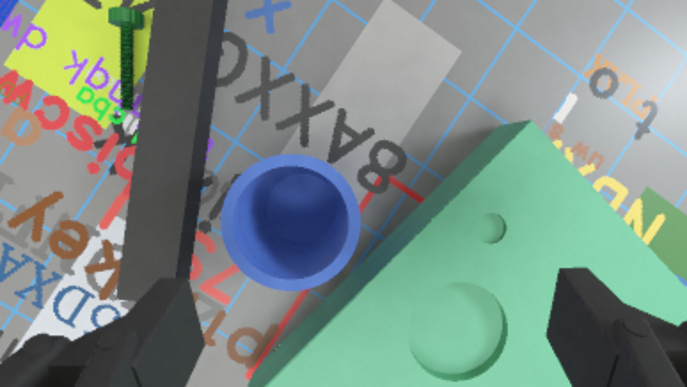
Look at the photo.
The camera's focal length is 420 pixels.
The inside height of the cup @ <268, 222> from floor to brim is 4 cm.
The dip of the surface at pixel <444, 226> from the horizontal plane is 1°.
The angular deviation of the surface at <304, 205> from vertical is 90°.
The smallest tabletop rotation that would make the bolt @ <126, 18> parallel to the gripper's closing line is 87°.
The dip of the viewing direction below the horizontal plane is 85°.
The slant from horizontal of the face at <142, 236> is 0°.
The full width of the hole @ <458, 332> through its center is 4 cm.
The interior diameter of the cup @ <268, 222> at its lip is 4 cm.
